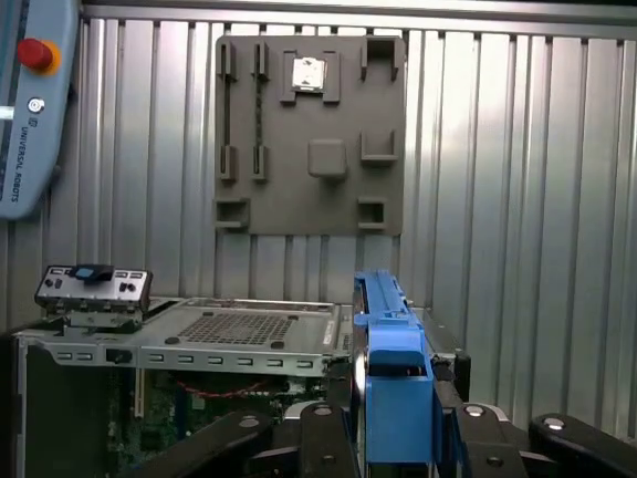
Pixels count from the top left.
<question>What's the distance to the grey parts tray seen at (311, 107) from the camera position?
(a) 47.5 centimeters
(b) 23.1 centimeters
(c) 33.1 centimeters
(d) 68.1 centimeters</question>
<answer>a</answer>
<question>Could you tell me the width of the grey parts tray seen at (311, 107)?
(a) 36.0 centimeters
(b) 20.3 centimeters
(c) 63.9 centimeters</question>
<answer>b</answer>
